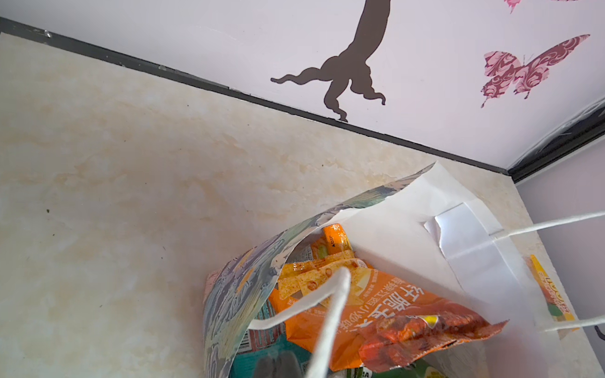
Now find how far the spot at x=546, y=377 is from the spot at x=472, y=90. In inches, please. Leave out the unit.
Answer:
24.2
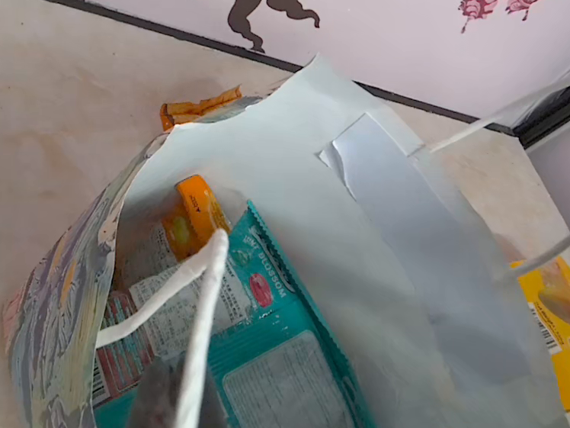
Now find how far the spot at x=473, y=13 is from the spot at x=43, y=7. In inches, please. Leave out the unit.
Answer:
23.8
